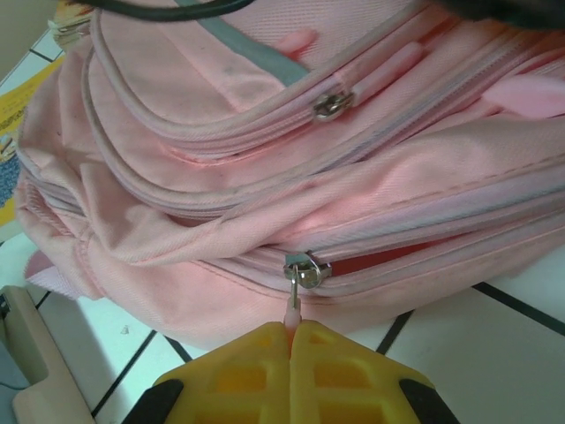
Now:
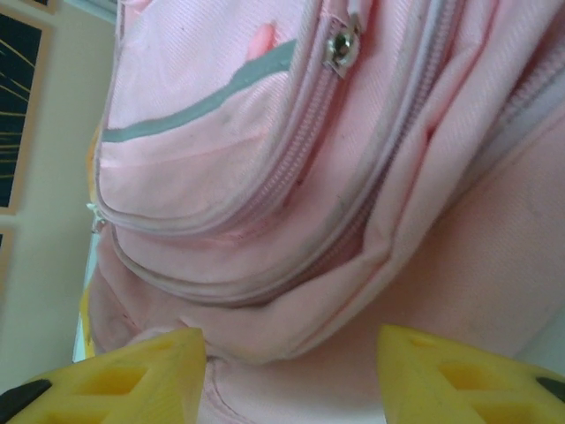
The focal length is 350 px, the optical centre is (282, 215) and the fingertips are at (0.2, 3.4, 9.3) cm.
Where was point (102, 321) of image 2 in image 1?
[34, 127]
